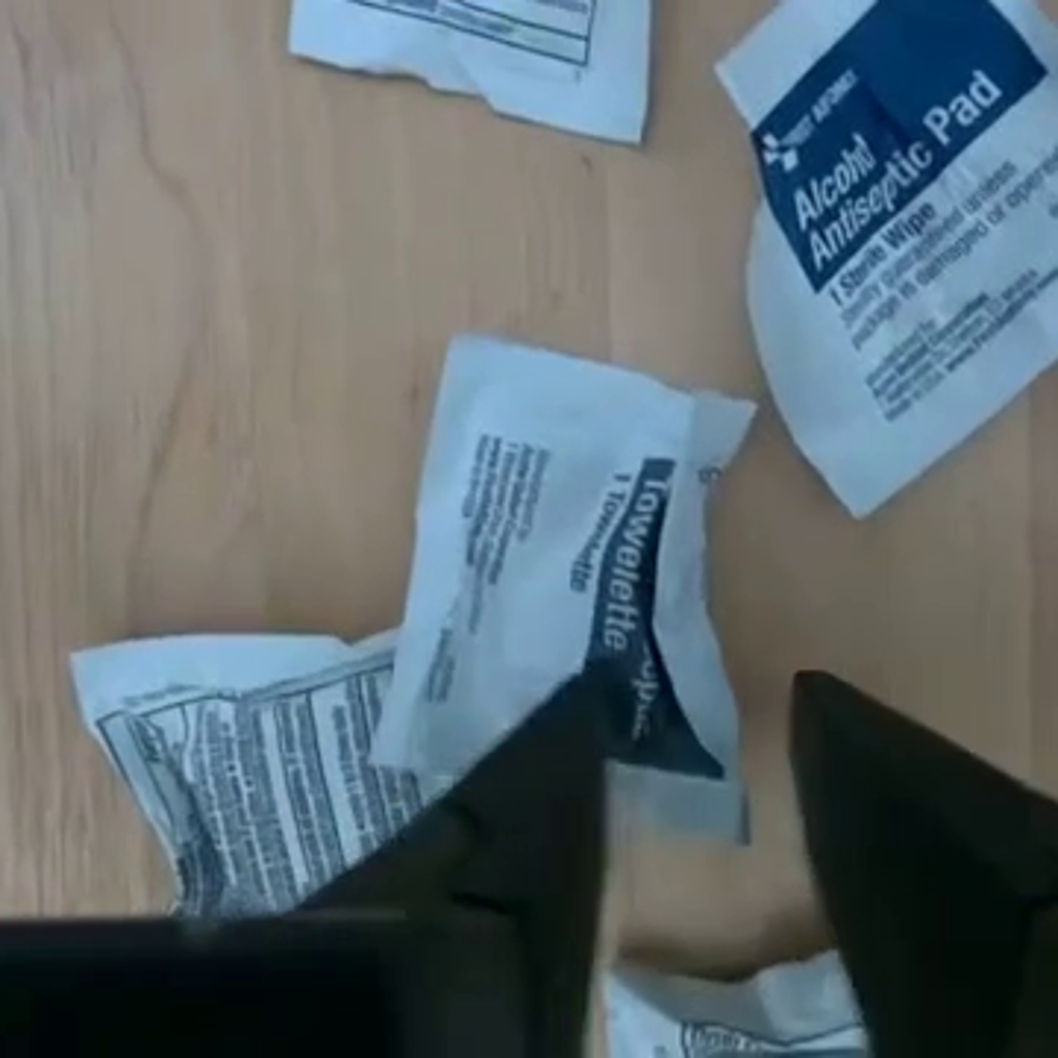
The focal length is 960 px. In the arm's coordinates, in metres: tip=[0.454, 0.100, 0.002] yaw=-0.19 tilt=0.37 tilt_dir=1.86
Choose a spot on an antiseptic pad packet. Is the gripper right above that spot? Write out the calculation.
Antiseptic pad packet: pixel (944, 218)
Spot straight below the gripper: (690, 704)
Offset right in the picture ≈ 0.027 m
Offset up in the picture ≈ 0.053 m
Picture right, in the arm's axes = (cos(yaw), sin(yaw)) = (cos(-0.19), sin(-0.19)) = (0.982, -0.189)
Picture up, in the arm's axes = (-sin(yaw), cos(yaw)) = (0.189, 0.982)
Move = offset right × picture right + offset up × picture up = 0.027 × (0.982, -0.189) + 0.053 × (0.189, 0.982) = (0.037, 0.047) m
Goal = tip + move = (0.454, 0.100) + (0.037, 0.047) = (0.491, 0.147) m
Distance to move = √(0.037² + 0.047²) = 0.060 m
Lined up (within 0.02 m)? 0.060 ≥ 0.02, so no
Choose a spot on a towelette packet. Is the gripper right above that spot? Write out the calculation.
Towelette packet: pixel (568, 574)
Spot straight below the gripper: (690, 704)
Offset right in the picture ≈ -0.014 m
Offset up in the picture ≈ 0.015 m
Picture right, in the arm's axes = (cos(yaw), sin(yaw)) = (cos(-0.19), sin(-0.19)) = (0.982, -0.189)
Picture up, in the arm's axes = (-sin(yaw), cos(yaw)) = (0.189, 0.982)
Move = offset right × picture right + offset up × picture up = -0.014 × (0.982, -0.189) + 0.015 × (0.189, 0.982) = (-0.011, 0.017) m
Goal = tip + move = (0.454, 0.100) + (-0.011, 0.017) = (0.443, 0.117) m
Distance to move = √((-0.011)² + 0.017²) = 0.02025 m
Lined up (within 0.02 m)? 0.02025 ≥ 0.02, so no
